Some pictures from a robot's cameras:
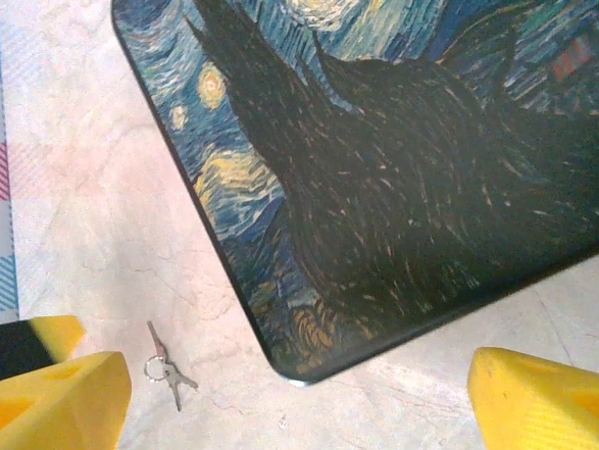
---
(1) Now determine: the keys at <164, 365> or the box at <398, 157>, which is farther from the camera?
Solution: The keys
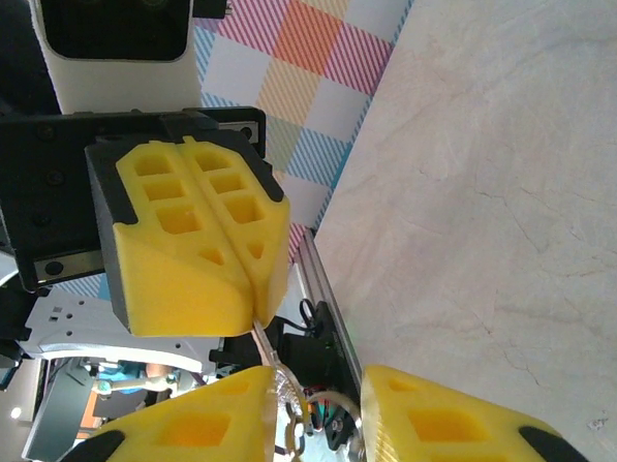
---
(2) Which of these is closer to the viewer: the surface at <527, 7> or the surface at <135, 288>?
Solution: The surface at <135, 288>
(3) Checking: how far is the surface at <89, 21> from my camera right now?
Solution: 121 mm
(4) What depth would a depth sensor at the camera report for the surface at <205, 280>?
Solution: 96 mm
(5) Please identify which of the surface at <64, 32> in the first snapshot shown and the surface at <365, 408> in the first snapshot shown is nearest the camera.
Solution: The surface at <365, 408> in the first snapshot shown
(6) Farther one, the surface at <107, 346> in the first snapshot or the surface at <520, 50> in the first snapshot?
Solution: The surface at <107, 346> in the first snapshot
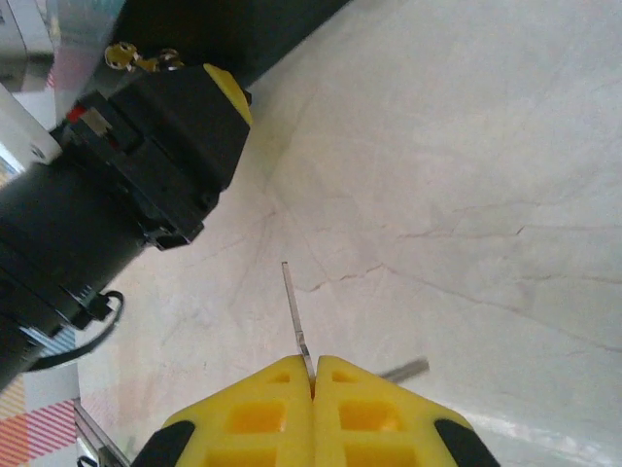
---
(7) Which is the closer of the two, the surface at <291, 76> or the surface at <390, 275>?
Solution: The surface at <390, 275>
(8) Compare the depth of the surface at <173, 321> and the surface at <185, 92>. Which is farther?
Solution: The surface at <173, 321>
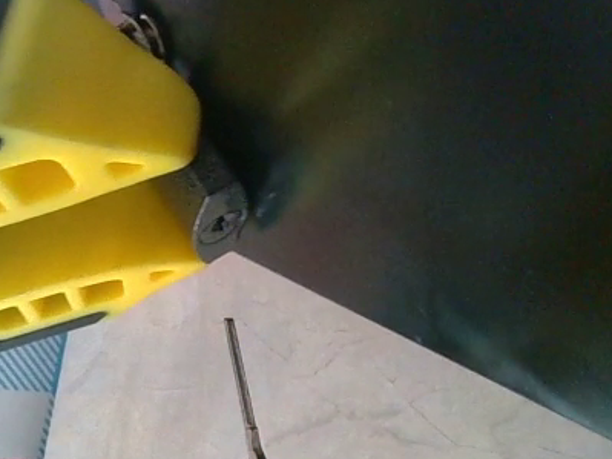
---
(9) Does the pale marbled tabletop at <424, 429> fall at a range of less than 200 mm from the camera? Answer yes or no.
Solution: No
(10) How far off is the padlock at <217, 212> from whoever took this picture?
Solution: 118 mm
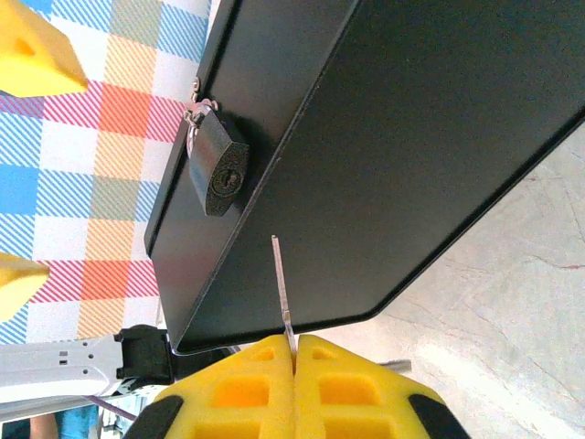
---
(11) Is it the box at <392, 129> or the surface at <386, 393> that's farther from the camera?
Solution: The box at <392, 129>
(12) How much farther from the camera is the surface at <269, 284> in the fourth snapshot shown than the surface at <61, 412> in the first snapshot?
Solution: 310 mm
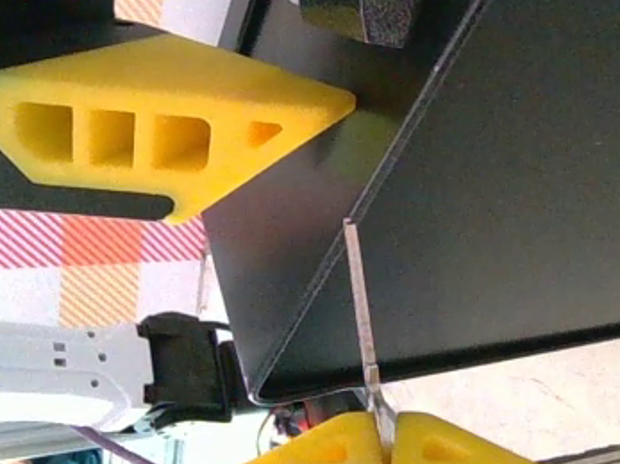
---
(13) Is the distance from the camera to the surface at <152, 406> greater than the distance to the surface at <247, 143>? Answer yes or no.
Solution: Yes
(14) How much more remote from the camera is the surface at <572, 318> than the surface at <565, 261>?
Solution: 42 mm
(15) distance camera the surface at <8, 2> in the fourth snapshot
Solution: 97 mm
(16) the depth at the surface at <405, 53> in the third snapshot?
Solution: 159 mm
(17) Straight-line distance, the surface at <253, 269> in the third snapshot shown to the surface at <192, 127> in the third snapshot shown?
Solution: 116 mm
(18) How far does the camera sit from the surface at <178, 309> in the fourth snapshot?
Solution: 468 mm
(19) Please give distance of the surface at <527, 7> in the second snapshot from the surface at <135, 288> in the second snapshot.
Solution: 389 mm
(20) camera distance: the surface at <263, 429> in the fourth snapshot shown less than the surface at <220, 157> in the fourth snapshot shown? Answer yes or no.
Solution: No
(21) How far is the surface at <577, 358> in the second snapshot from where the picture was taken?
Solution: 224 mm
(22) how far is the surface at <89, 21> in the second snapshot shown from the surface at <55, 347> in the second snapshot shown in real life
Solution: 391 mm
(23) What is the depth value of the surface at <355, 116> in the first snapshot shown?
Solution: 100 mm
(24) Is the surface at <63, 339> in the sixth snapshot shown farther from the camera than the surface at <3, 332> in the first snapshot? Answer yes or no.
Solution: Yes
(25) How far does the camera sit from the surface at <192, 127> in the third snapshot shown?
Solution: 158 mm
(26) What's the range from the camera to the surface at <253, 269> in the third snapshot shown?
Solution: 252 mm
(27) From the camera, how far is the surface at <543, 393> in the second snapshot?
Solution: 238 mm
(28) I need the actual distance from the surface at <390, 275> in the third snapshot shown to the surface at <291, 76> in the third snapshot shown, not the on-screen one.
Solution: 123 mm
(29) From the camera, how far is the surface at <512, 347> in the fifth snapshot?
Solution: 215 mm
